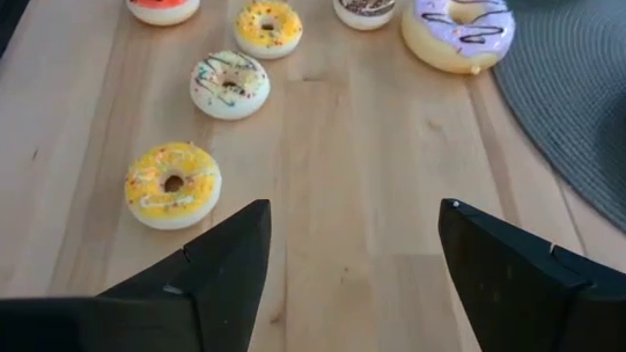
Real-world size, the yellow sprinkled donut seen at <174, 176> vs the lilac-white donut seen at <457, 19>: the larger one is the lilac-white donut.
Horizontal move in the image needed to bring the yellow sprinkled donut seen at <174, 176> to the lilac-white donut seen at <457, 19>: right.
For the lilac-white donut seen at <457, 19> versus the yellow sprinkled donut seen at <174, 176> in the camera frame, the vertical direction is up.
